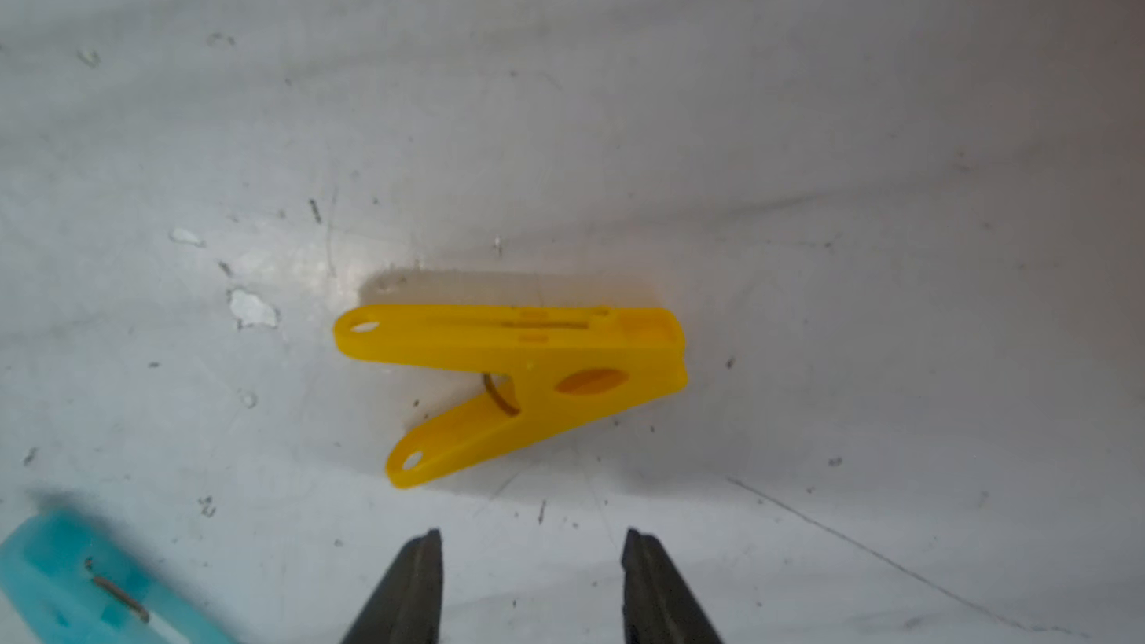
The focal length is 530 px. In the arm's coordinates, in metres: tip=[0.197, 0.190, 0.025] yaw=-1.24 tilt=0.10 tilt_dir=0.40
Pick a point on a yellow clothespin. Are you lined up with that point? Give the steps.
Yellow clothespin: pixel (515, 380)
Going straight down, the gripper lands at: (539, 498)
Offset right in the image ≈ -0.004 m
Offset up in the image ≈ 0.033 m
Image right, in the arm's axes = (cos(yaw), sin(yaw)) = (cos(-1.24), sin(-1.24)) = (0.325, -0.946)
Image up, in the arm's axes = (-sin(yaw), cos(yaw)) = (0.946, 0.325)
Move = offset right × image right + offset up × image up = -0.004 × (0.325, -0.946) + 0.033 × (0.946, 0.325) = (0.030, 0.015) m
Goal = tip + move = (0.197, 0.190) + (0.030, 0.015) = (0.227, 0.205) m
Distance to move = √(0.030² + 0.015²) = 0.034 m
Lined up (within 0.02 m)? 0.034 ≥ 0.02, so no
